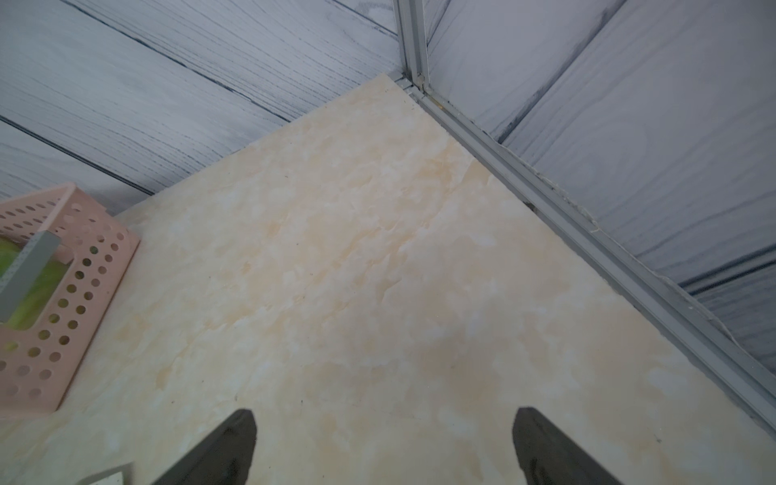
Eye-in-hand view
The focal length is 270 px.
Input: Estimate how much forward motion is left before the fingertips draw even with the pink basket at column 63, row 294. In centimeters, please.
Output: 14.6
Input: Sideways, where's the pink basket at column 63, row 294 compared to the fingertips in centimeters?
Output: left: 30.5
